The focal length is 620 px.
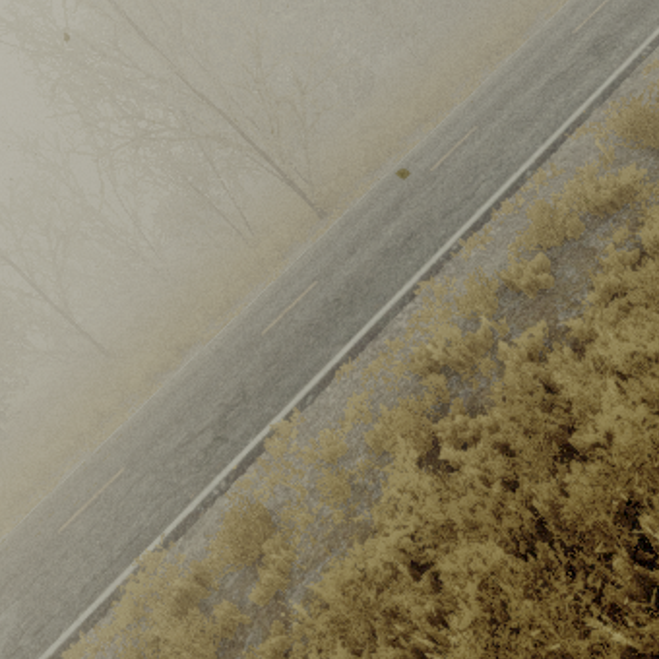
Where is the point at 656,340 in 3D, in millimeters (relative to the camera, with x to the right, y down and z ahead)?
(2603, 90, 4597)

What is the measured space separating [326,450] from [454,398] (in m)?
1.74

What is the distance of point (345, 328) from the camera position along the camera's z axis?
33.1 ft

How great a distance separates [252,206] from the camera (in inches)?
1230

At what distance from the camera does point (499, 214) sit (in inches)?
370

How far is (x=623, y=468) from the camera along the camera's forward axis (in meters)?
4.07

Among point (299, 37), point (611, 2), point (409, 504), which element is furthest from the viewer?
point (299, 37)

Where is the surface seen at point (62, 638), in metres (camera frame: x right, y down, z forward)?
(-3.37, 4.00, 9.28)

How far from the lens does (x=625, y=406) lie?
15.0ft

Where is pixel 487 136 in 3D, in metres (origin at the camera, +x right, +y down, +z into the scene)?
(3.26, -3.97, 12.10)

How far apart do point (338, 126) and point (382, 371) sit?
25.0 metres

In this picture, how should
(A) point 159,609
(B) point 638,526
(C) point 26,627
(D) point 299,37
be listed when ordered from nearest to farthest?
(B) point 638,526, (A) point 159,609, (C) point 26,627, (D) point 299,37

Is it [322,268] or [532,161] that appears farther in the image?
[322,268]

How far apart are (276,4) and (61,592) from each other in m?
26.9

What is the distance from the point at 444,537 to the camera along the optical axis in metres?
5.05

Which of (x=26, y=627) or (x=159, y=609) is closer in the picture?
(x=159, y=609)

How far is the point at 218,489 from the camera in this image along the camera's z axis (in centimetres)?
929

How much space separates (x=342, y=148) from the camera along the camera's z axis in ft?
81.4

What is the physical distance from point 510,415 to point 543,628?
198 centimetres

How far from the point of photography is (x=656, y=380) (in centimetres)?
416

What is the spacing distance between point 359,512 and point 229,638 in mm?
1711

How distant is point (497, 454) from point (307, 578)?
7.68ft

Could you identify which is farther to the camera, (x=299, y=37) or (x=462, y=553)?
(x=299, y=37)
